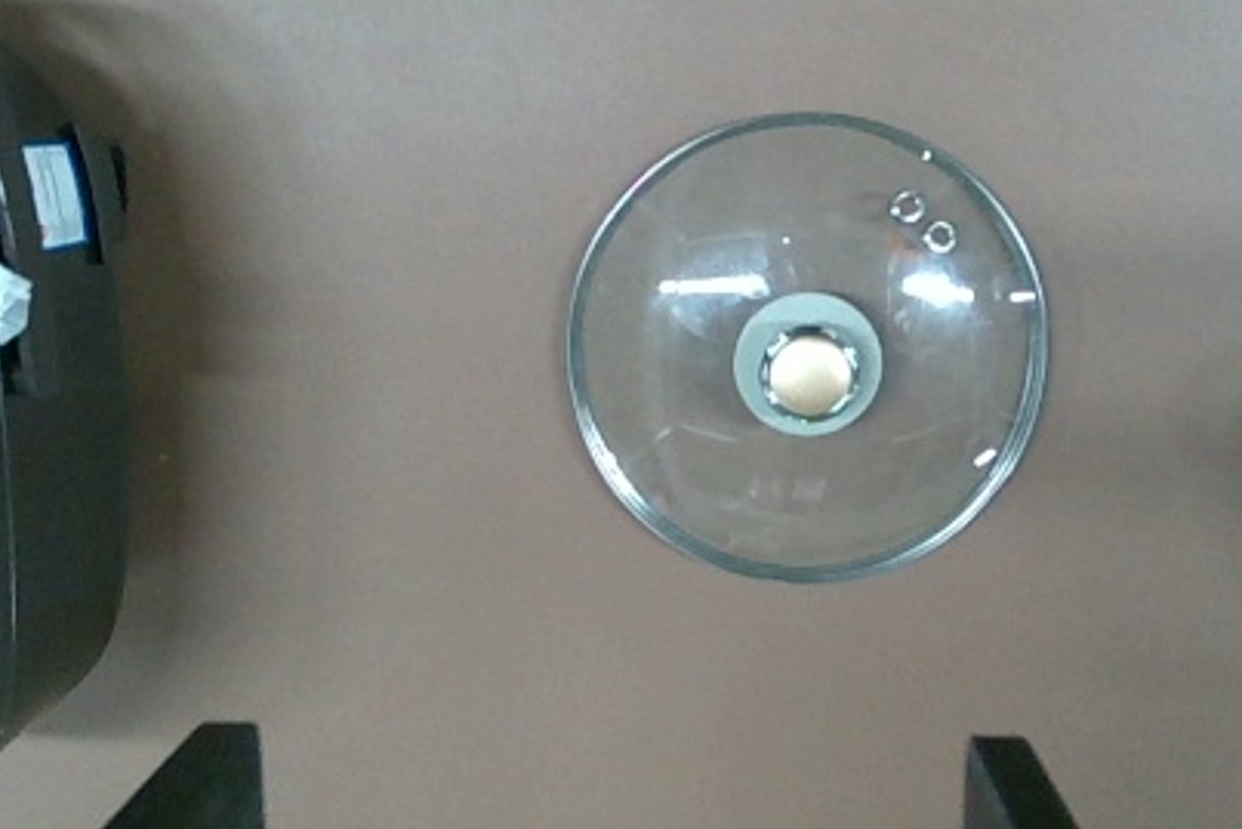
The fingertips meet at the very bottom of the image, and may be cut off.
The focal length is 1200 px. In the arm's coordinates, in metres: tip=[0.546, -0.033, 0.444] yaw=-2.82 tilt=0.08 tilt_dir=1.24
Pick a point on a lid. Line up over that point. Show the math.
Lid: pixel (805, 346)
Spot straight below the gripper: (714, 336)
Offset right in the image ≈ 0.044 m
Offset up in the image ≈ 0.002 m
Image right, in the arm's axes = (cos(yaw), sin(yaw)) = (cos(-2.82), sin(-2.82)) = (-0.949, -0.316)
Image up, in the arm's axes = (-sin(yaw), cos(yaw)) = (0.316, -0.949)
Move = offset right × image right + offset up × image up = 0.044 × (-0.949, -0.316) + 0.002 × (0.316, -0.949) = (-0.041, -0.016) m
New position = tip + move = (0.546, -0.033) + (-0.041, -0.016) = (0.505, -0.049) m
Length of the move = √((-0.041)² + (-0.016)²) = 0.044 m
Lined up before moving (within 0.02 m)? 0.044 ≥ 0.02, so no
